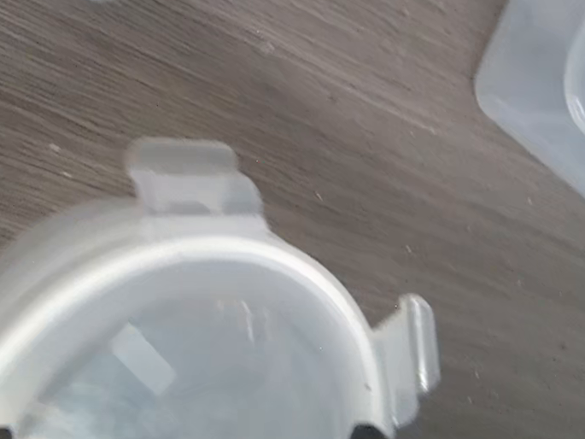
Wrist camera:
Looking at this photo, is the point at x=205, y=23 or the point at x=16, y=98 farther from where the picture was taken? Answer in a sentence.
It would be the point at x=205, y=23.
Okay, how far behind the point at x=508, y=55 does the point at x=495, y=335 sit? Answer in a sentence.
The point at x=495, y=335 is 5cm farther back.
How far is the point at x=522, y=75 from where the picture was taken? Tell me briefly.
Somewhere near 32cm.
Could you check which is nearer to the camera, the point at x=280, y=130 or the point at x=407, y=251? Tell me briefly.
Going with the point at x=280, y=130.
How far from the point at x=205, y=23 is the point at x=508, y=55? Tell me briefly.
Roughly 17cm.
